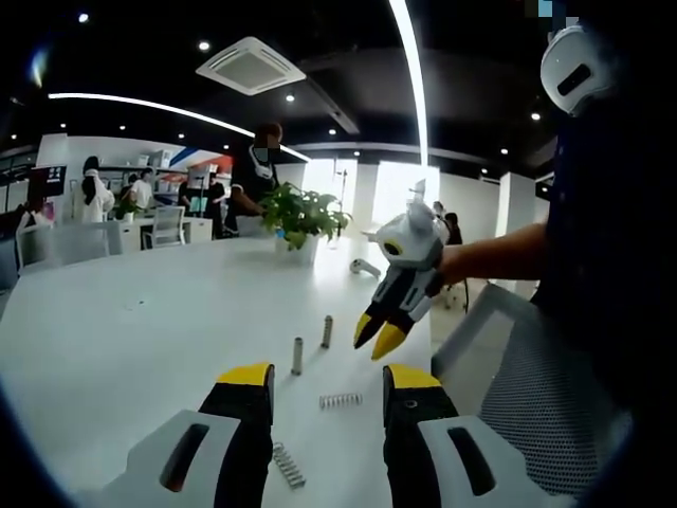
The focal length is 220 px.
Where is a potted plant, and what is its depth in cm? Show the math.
Location: (299, 214)
Edges: (275, 190), (324, 235)
Apparent size = √((324 − 275)² + (235 − 190)²) = 67 px
Real size ≈ 27.7 cm
Depth = focal length × real size ÷ apparent size = 220 × 27.7 ÷ 67 = 91.0 cm
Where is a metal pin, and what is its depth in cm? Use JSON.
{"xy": [297, 341], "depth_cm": 27.3}
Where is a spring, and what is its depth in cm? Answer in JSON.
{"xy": [344, 399], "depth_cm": 24.5}
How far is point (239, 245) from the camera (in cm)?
122.2
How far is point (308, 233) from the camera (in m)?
0.876
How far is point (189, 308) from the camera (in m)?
0.407
